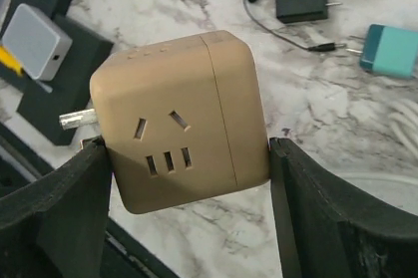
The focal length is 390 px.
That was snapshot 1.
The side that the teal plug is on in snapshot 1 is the right.
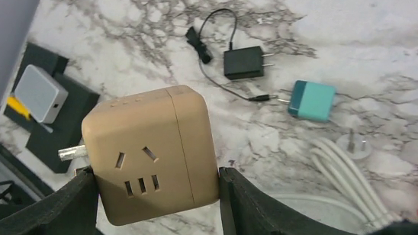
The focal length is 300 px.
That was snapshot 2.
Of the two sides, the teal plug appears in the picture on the right.
